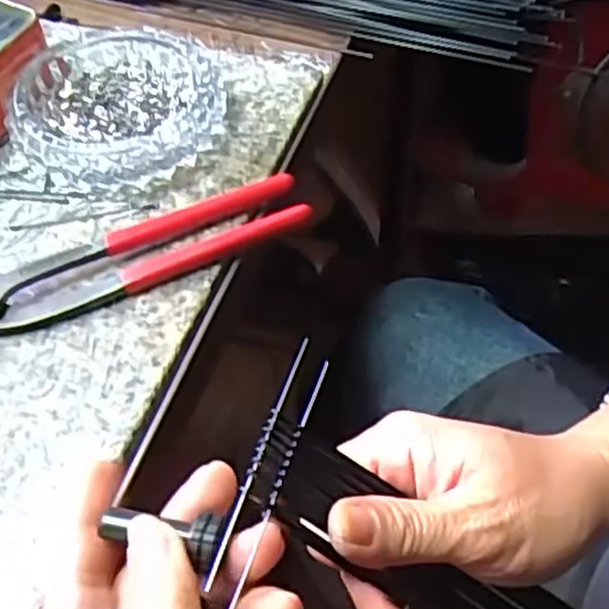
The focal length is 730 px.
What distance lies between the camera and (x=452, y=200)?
1449mm

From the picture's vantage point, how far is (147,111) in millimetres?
447

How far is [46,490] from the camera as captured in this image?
31.9 centimetres

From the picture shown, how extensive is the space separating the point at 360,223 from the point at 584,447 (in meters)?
1.01

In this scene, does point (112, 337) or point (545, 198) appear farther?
point (545, 198)

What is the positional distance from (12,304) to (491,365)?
303 mm

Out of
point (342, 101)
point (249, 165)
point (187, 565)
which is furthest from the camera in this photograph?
point (342, 101)

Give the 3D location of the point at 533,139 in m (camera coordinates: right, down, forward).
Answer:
(0.420, -0.303, 1.335)

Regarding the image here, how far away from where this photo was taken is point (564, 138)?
138.8 cm

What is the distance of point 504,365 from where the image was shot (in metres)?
0.50

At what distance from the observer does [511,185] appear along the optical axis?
1427 millimetres

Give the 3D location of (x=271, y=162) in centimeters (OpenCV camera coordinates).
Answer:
(-2.0, -8.5, 43.4)

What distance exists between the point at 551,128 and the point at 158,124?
1.07m

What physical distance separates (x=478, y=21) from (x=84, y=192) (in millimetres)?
291

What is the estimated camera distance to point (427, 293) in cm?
55.2

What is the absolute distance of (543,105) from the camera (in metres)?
1.26

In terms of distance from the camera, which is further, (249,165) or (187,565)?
(249,165)

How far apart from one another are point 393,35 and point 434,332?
0.21m

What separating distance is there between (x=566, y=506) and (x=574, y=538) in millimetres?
10

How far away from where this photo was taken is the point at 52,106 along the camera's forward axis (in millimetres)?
450

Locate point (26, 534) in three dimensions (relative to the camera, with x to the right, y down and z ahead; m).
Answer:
(-0.115, 0.095, 0.310)

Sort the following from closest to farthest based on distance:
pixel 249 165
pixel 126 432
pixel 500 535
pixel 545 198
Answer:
pixel 500 535 < pixel 126 432 < pixel 249 165 < pixel 545 198

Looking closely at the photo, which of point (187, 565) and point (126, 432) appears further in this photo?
point (126, 432)
